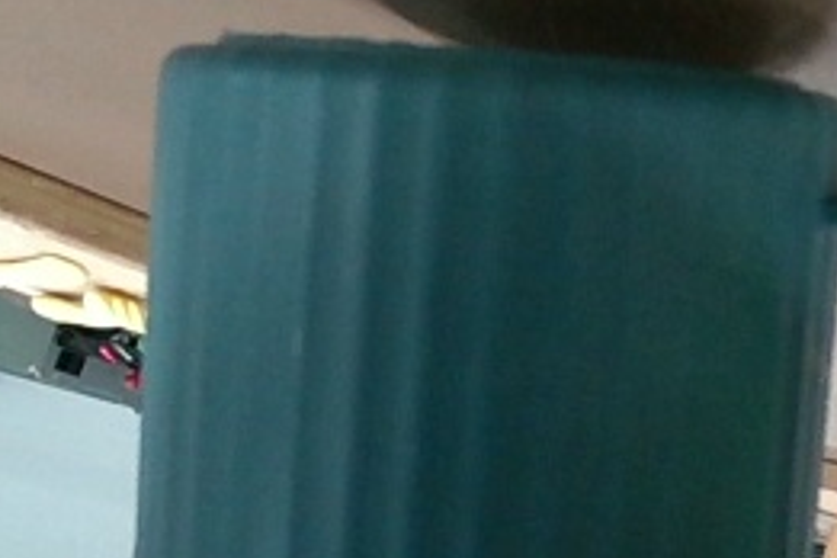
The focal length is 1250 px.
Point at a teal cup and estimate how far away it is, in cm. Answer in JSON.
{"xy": [495, 309], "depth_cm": 11.4}
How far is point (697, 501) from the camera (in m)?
0.12
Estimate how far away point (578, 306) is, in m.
0.12
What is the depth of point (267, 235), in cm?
12.0
